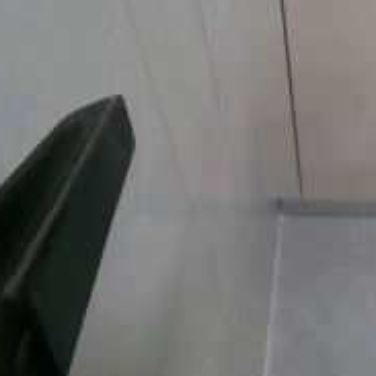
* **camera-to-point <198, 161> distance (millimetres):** 409
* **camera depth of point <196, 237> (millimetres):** 414
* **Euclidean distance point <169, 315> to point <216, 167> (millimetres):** 123
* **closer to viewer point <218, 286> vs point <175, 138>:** point <175, 138>
